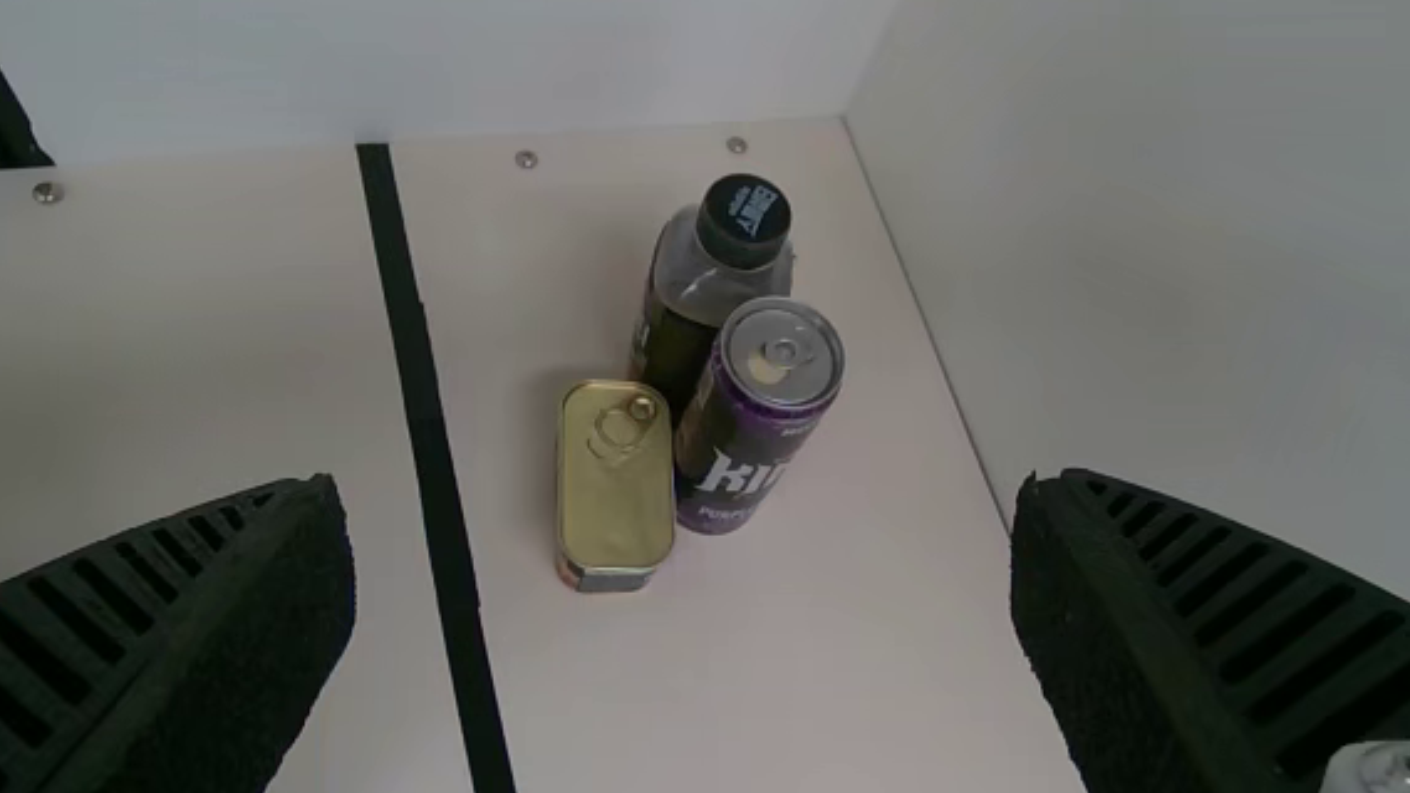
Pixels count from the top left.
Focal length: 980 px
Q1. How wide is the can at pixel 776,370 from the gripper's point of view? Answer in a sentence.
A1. I'd estimate 5.1 cm.

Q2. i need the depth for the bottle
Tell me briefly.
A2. About 42.5 cm.

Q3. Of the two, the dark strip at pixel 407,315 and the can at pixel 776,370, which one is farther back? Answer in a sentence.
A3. It's the dark strip.

